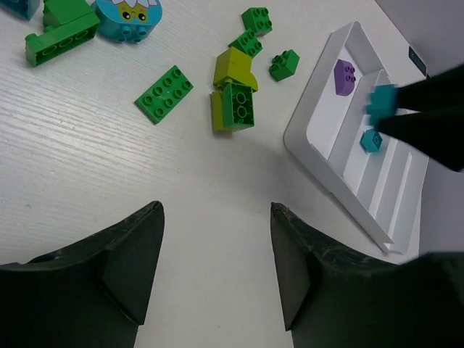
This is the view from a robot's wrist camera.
> one word, left or right: which side of the flat green brick at (164, 94) is the tray at (312, 156) on in the picture?
right
> Give the horizontal direction the purple brick at (344, 76) has to move in to be centred in the image.
left
> Suppose the purple brick at (344, 76) doesn't move. Would the flat green brick at (164, 94) have to travel farther from the camera or closer to the camera to reach it?
farther
> Someone wants to drag the long green brick at (61, 43) to the purple brick at (344, 76). Do they drag it right or left in the picture?
right
> Going by the photo, to move the long green brick at (61, 43) to where the teal brick at (371, 140) is, would you go right or left?
right
> With respect to the long green brick at (61, 43), where is the tray at (312, 156) in depth from the camera: closer or farther?
farther
> On screen, must the purple brick at (344, 76) move down or up to reach the tray at (312, 156)?
down
